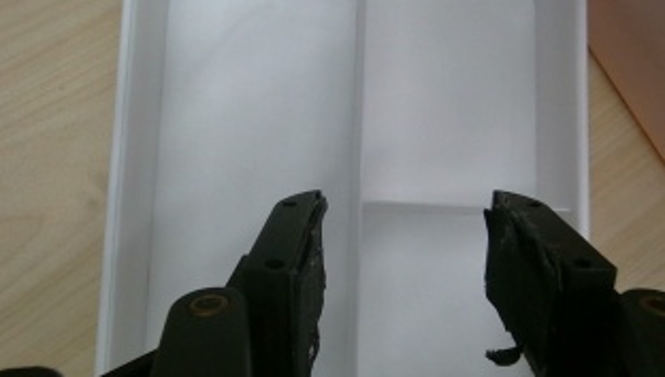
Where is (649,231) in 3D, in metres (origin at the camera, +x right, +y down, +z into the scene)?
(0.132, 0.018, 0.182)

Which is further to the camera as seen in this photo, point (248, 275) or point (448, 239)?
point (448, 239)

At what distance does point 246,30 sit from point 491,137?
10.6cm

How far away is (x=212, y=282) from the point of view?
0.173m

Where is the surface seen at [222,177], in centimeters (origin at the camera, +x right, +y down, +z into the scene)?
(-4.1, -0.4, 17.8)

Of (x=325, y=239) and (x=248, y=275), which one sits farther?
(x=325, y=239)

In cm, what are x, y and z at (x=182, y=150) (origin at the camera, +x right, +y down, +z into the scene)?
(-5.6, -1.4, 17.9)

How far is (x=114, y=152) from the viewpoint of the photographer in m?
0.149

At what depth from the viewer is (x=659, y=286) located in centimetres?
18.0

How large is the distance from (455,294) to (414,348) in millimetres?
26

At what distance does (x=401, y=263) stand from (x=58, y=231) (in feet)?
0.413

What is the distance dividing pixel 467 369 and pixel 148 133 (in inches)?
5.81

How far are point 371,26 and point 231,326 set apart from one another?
150 mm

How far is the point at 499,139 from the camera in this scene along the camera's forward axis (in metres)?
0.184

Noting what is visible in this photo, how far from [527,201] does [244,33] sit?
0.130 m

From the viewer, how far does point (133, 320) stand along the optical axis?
0.164 metres

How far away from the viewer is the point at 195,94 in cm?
18.1

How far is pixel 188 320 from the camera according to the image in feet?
0.230

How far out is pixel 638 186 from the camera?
18.4 cm

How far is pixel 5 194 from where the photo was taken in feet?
0.573
